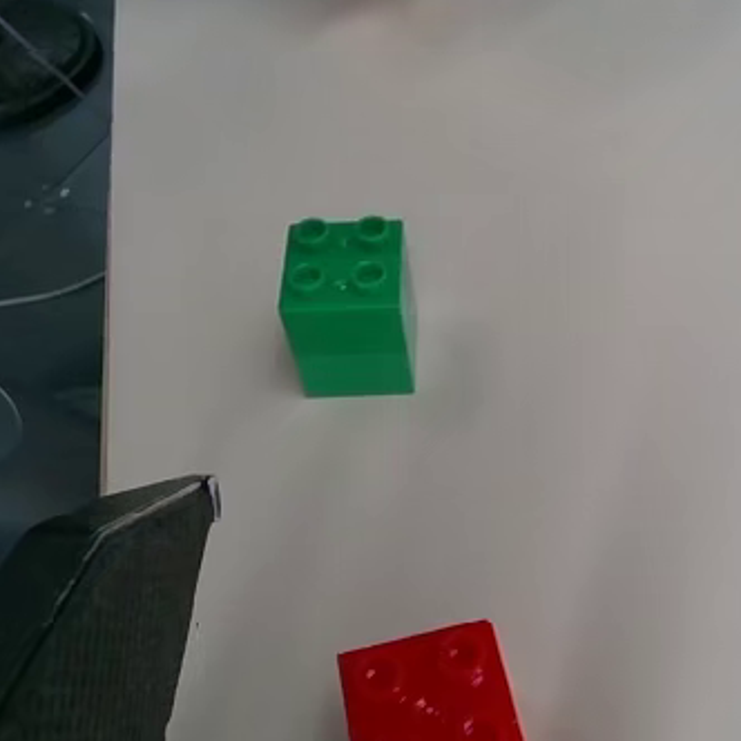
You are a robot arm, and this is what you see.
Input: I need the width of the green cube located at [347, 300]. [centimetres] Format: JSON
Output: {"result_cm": 3.1}
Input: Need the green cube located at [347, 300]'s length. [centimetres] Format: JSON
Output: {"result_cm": 4.6}
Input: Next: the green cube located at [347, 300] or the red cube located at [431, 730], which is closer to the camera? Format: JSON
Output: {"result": "red cube"}
